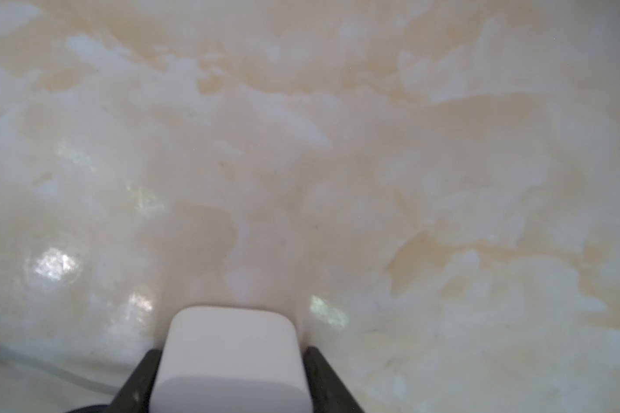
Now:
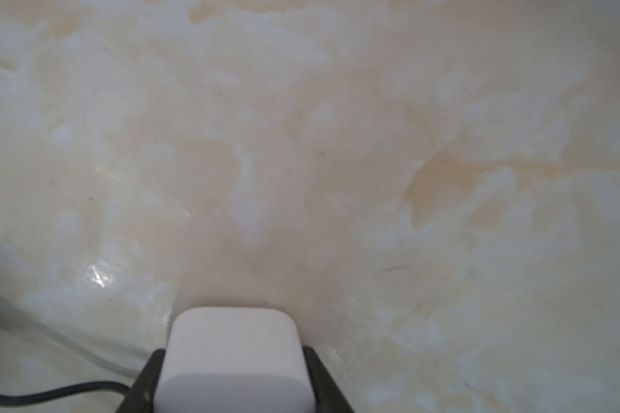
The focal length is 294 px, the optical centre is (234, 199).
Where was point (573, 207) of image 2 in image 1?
[521, 285]
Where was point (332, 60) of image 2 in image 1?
[333, 145]
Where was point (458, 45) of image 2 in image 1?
[445, 144]
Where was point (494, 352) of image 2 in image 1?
[448, 400]
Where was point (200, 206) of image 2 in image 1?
[194, 268]
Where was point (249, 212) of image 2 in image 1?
[243, 276]
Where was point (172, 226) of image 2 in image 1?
[164, 285]
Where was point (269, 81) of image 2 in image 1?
[272, 158]
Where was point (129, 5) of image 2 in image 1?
[133, 68]
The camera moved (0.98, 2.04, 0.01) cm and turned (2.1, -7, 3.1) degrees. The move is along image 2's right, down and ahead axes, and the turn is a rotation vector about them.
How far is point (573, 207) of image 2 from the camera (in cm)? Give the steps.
Match in image 1: (521, 285)
Lens distortion: small
Corrected for the turn = (521, 285) rotated by (-2.1, 7, -3.1) degrees = (611, 291)
Parallax in y = 291 − 207 = 84 px
Pixels from centre = 291 − 199 = 92 px
Depth = (focal length × move down − pixels from centre × move ahead) / parallax = (294 × 2.04 − 92 × 0.01) / 84 = (599.76 − 0.92) / 84 = 598.84 / 84 = 7.1 cm
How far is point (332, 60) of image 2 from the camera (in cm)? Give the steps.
Match in image 1: (333, 145)
Lens distortion: small, but non-square pixels can throw off triangulation
Depth by eye ≈ 7.4 cm
